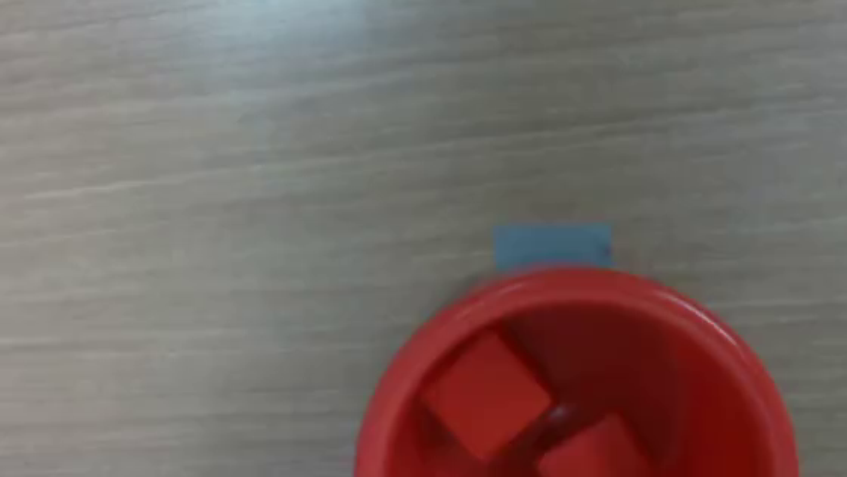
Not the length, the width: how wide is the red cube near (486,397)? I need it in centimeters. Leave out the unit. 2.8
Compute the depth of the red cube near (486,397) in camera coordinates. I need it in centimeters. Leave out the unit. 24.6
